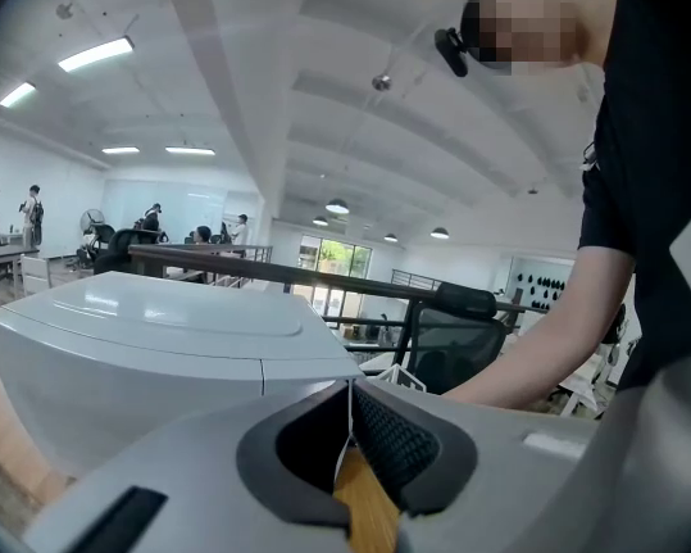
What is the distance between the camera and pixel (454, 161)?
313.5 centimetres
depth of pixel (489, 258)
470.0 centimetres
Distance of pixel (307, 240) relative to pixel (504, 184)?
523.1 centimetres
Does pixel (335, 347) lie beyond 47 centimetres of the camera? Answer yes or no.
No
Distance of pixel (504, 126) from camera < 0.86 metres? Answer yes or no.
No
